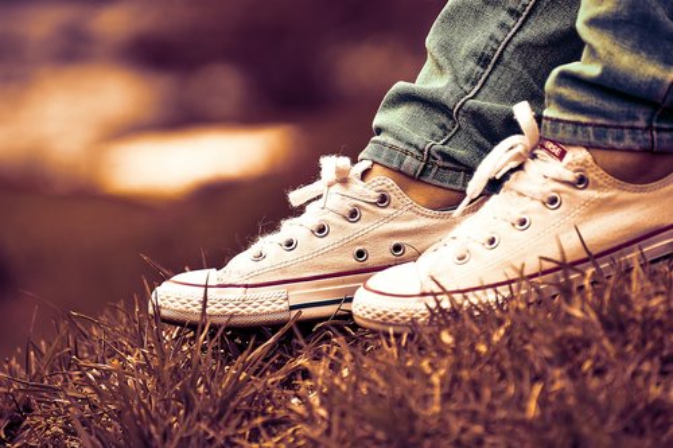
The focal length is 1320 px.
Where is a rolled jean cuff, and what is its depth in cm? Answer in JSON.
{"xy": [416, 164], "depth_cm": 79.1}
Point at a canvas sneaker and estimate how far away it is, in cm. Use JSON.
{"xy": [311, 253], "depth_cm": 79.2}
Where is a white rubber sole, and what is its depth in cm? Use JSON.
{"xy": [257, 300], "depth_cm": 78.5}
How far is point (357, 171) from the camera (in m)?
0.81
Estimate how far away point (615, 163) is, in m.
0.71
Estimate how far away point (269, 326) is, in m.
0.79
